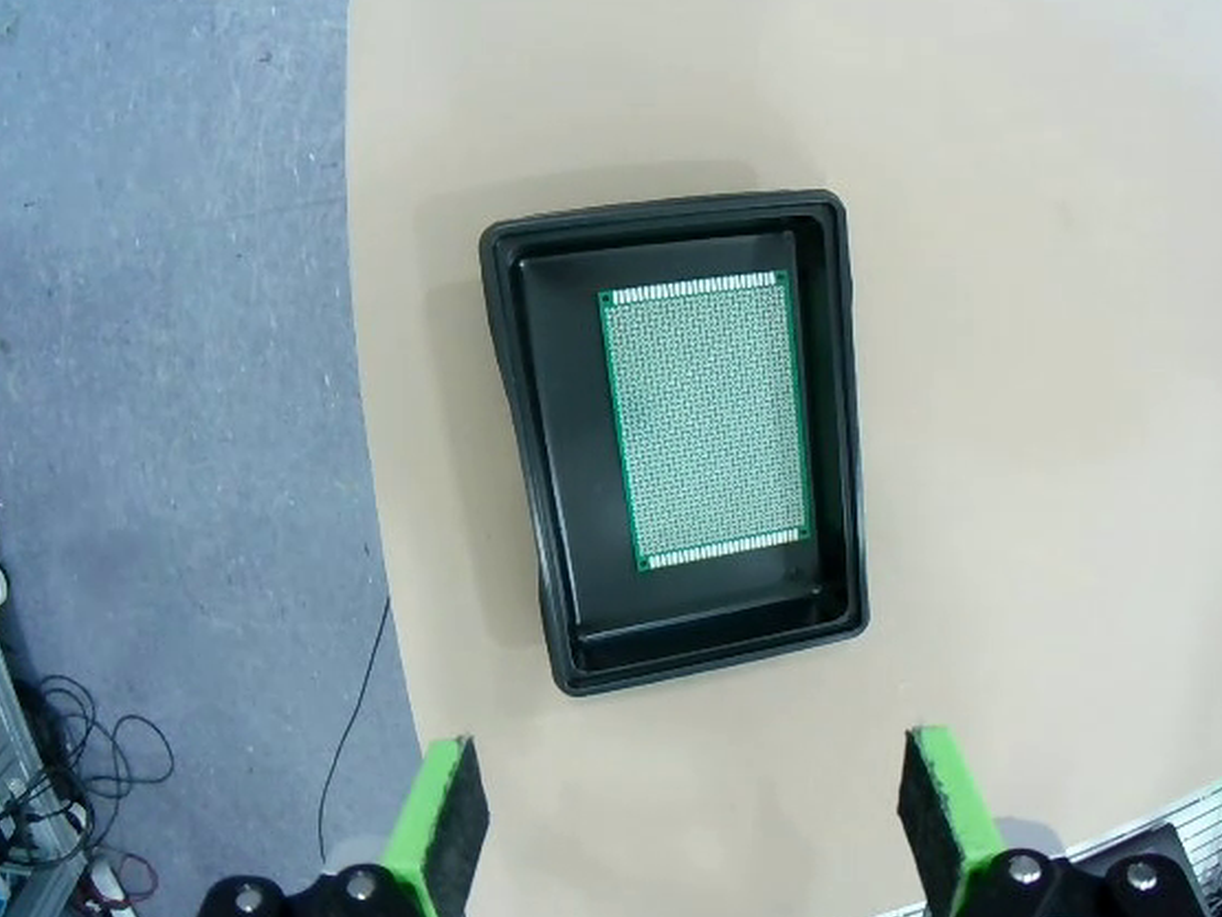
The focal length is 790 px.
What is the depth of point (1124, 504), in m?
0.403
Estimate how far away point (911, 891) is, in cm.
44.4
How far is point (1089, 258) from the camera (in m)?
0.357
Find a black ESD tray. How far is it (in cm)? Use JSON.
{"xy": [627, 625], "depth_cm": 34.5}
